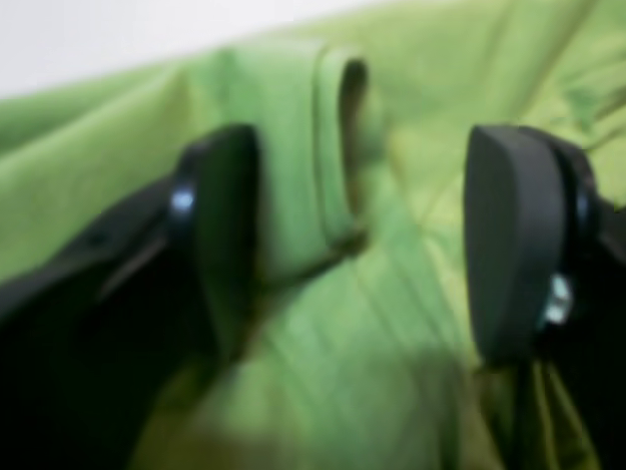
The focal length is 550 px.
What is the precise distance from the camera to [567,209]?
7.8 centimetres

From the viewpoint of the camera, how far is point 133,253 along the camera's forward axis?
0.261ft

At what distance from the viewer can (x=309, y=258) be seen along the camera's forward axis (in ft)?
0.390

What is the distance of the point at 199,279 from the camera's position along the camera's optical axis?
0.089 metres

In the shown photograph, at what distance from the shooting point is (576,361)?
0.279ft

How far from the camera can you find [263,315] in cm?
12.0

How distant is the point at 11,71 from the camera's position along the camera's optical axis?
0.110 m

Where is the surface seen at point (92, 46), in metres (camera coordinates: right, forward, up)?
(-0.046, 0.117, 0.040)

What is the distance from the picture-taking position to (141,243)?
3.21 inches

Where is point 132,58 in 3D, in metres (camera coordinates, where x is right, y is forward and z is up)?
(-0.038, 0.119, 0.038)

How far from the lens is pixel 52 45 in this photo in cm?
11.4

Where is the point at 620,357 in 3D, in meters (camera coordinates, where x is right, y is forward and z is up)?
(0.045, 0.076, -0.018)
